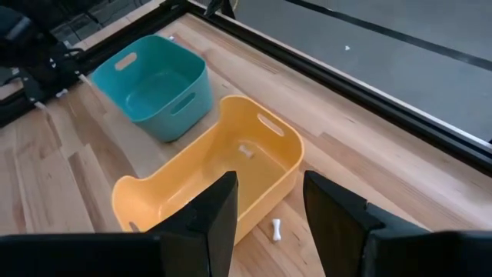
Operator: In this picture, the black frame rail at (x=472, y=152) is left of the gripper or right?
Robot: right
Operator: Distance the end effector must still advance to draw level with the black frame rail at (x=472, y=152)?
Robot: 16.7 cm
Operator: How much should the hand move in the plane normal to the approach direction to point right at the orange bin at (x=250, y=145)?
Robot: left 1.2 cm, down 8.4 cm
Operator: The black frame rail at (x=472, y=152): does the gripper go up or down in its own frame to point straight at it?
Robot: down
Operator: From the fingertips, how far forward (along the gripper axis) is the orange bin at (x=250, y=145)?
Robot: 24.5 cm
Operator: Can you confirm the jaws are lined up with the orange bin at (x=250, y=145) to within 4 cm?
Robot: no
